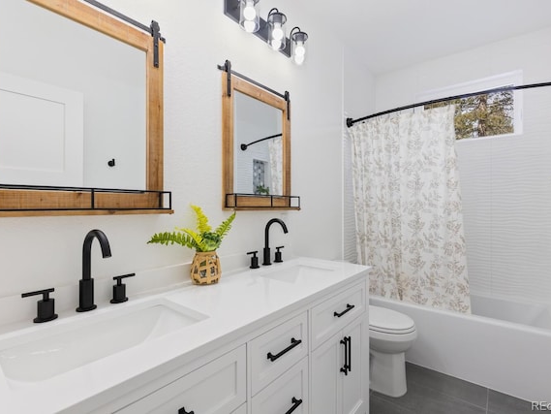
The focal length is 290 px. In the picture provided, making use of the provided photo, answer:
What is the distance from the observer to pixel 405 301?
2.25 metres

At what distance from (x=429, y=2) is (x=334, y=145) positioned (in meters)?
1.16

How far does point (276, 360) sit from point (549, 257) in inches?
102

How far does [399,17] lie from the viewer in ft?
7.09

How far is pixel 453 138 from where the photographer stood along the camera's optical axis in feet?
6.64

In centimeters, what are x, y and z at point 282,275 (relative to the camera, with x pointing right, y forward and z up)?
(4, 156, -37)

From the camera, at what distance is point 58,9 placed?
0.93 meters

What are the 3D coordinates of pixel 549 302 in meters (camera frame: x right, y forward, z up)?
(2.22, 2.26, -0.78)

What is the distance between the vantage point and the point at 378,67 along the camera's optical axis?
9.74 ft

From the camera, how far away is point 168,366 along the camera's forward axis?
2.05 ft

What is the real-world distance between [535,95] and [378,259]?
1.88 metres

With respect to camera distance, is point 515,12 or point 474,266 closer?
point 515,12

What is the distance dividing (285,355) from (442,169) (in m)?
1.79

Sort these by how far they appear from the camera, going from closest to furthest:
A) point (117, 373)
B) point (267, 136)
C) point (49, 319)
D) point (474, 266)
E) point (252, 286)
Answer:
point (117, 373), point (49, 319), point (252, 286), point (267, 136), point (474, 266)

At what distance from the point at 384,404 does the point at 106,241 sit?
1818 millimetres

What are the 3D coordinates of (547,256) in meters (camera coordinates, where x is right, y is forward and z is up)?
(2.21, 2.27, -0.40)

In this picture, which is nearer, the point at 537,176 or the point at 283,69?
the point at 283,69

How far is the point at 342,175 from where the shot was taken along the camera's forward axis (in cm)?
247

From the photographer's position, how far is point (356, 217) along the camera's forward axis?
2532mm

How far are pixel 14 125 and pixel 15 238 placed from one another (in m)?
0.33

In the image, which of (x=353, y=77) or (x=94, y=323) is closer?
(x=94, y=323)

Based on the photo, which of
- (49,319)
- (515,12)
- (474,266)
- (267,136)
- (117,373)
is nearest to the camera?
(117,373)

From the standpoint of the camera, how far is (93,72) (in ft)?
3.36
